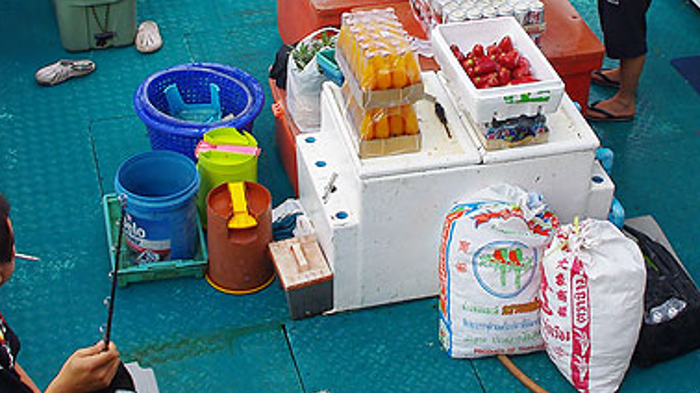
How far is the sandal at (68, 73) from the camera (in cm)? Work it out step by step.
Edge pixels: (35, 81), (94, 61)
True span ≈ 31.7 cm
Span in pixels = √((94 - 35)² + (81 - 61)²) = 62 px
Focal length ≈ 1170 px
Distance from the camera = focal length × true span / span in pixels = 1170 × 31.7 / 62 = 598.2 cm
